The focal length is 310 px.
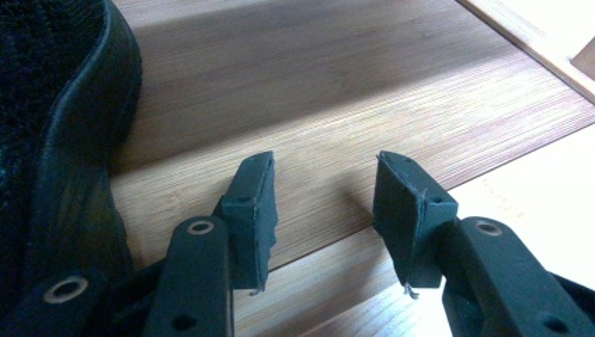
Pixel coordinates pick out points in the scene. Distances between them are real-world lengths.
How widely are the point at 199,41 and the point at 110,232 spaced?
0.118 m

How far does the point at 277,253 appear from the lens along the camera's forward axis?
0.106m

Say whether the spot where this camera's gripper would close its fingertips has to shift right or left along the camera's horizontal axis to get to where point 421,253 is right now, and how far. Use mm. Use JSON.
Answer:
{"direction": "right", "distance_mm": 21}

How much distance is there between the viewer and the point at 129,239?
0.345 ft

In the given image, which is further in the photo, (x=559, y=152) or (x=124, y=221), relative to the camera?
(x=559, y=152)

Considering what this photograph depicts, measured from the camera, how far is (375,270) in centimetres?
10.5

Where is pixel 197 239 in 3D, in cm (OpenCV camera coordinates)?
(-2.1, 1.5, 6.4)

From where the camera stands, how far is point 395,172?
0.279 ft

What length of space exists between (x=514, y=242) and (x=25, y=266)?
3.87 inches

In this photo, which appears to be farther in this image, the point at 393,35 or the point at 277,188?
the point at 393,35

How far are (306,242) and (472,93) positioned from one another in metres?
0.115

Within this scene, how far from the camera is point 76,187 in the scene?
7.9 centimetres

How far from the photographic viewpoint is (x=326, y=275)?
0.339ft

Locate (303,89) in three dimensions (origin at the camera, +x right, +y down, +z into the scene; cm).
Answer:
(0.3, -3.9, 15.0)

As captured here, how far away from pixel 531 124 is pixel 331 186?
0.339ft

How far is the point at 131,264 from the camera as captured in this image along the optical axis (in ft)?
0.290

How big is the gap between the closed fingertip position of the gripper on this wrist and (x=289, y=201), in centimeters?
1.4

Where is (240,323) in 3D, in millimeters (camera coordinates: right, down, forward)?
(-18, 48, 94)

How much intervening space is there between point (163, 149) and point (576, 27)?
26.0cm

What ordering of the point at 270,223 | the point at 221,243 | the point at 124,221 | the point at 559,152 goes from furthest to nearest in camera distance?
the point at 559,152 → the point at 124,221 → the point at 270,223 → the point at 221,243

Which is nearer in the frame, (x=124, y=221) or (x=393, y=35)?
(x=124, y=221)

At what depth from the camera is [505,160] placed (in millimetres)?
131

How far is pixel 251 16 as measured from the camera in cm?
18.0

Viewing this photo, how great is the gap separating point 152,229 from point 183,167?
0.027m

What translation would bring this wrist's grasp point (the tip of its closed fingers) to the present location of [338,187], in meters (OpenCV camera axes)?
(0.007, 0.000, 0.008)

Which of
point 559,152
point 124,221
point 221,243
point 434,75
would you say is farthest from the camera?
point 434,75

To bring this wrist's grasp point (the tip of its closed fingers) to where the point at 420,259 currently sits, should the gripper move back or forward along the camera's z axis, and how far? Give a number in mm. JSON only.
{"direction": "back", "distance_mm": 38}
